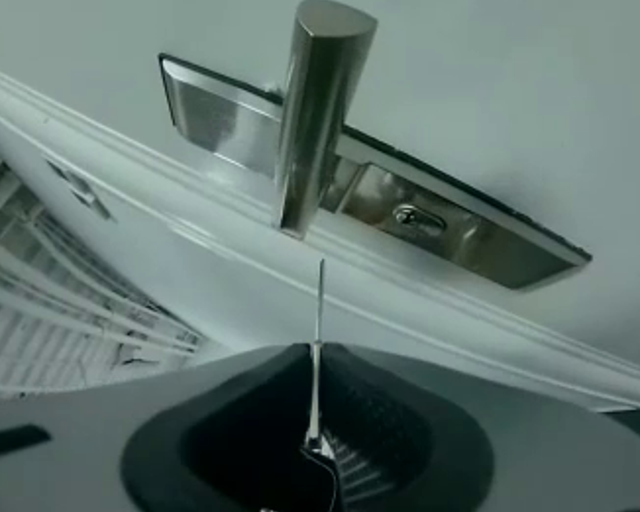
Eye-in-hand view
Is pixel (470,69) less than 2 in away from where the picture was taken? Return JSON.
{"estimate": false}
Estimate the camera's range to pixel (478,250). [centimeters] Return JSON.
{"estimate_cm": 20.0}
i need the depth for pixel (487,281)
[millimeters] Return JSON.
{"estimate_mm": 244}
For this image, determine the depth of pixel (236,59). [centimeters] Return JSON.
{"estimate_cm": 14.4}
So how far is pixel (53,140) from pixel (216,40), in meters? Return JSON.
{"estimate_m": 0.362}
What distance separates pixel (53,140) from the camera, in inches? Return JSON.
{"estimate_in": 12.3}
